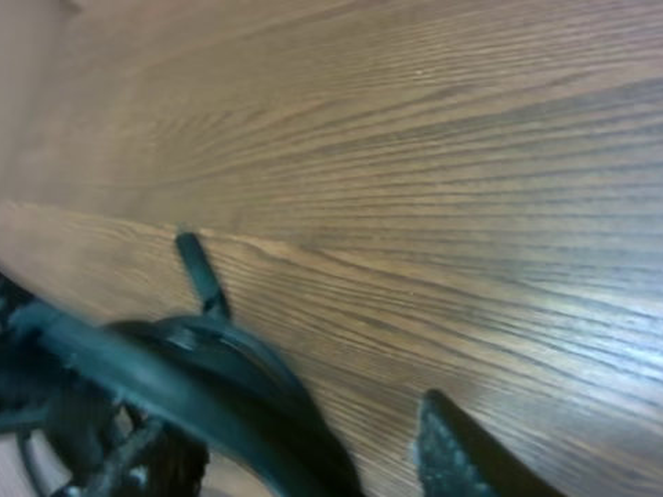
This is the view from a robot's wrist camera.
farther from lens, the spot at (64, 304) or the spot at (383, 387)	the spot at (64, 304)
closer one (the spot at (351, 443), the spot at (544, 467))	the spot at (544, 467)
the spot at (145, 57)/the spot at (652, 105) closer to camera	the spot at (652, 105)
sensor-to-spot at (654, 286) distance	201 mm
